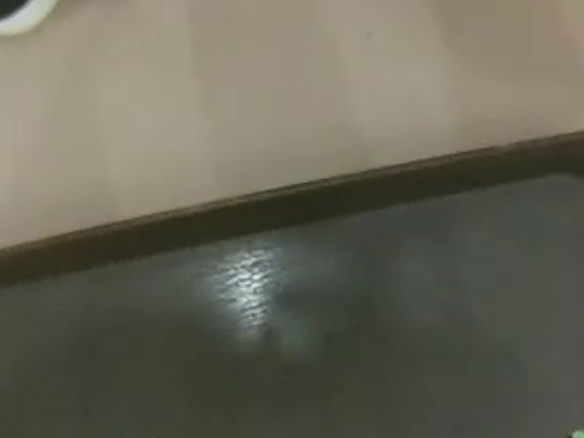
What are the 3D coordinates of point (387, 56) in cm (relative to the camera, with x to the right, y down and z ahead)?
(5.0, -8.7, 36.6)

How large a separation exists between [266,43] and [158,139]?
0.076 m

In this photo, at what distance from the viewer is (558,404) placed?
35.5 cm

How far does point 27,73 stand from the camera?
0.369 m

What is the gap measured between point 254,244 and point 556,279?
0.163m

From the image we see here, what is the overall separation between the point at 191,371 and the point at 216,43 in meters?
0.174

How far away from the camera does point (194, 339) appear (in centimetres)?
35.9

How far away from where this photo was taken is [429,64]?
0.366 m

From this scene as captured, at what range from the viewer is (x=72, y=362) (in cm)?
36.0

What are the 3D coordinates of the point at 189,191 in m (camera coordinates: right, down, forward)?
(-0.054, -0.015, 0.365)

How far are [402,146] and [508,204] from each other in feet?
0.211

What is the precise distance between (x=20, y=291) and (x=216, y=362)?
11.5cm

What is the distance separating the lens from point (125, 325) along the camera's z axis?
1.180 feet

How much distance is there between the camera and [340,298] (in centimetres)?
35.9

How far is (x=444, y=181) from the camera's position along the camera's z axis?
34.8cm

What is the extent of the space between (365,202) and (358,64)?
7.6 centimetres

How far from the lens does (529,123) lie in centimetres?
36.4

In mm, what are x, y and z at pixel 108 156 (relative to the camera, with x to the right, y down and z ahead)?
(-99, -34, 367)
